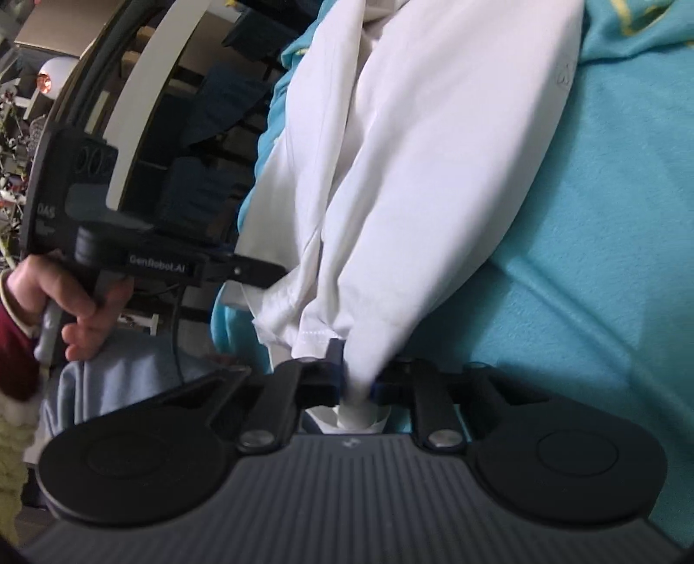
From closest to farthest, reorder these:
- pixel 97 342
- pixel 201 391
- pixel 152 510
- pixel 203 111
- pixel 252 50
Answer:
1. pixel 152 510
2. pixel 201 391
3. pixel 97 342
4. pixel 203 111
5. pixel 252 50

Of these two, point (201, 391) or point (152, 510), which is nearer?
point (152, 510)

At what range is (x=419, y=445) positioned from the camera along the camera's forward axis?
0.059m

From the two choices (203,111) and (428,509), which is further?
(203,111)

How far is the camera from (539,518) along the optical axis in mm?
34

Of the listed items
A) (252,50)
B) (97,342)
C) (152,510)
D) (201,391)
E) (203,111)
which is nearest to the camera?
(152,510)

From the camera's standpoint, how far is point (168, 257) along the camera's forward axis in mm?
166

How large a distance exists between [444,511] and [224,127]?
1.266 m

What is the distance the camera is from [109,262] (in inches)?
5.74

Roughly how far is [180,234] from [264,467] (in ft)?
0.628

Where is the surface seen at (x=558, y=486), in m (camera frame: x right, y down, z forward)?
(0.037, 0.039, 0.040)

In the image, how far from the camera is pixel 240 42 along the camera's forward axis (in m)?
1.040

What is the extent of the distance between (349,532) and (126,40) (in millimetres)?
889

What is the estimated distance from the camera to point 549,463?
0.150 ft

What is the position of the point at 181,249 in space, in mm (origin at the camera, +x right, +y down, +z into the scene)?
(-102, -13, 174)

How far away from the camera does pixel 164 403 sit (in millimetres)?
64

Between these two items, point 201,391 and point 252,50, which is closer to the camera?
point 201,391

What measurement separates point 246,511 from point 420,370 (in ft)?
0.211

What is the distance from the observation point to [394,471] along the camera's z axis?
51 millimetres

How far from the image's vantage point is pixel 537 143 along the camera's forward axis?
10.3 centimetres

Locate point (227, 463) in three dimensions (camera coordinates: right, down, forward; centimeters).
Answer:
(-2.4, 3.7, 5.1)

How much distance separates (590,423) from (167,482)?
0.292 feet
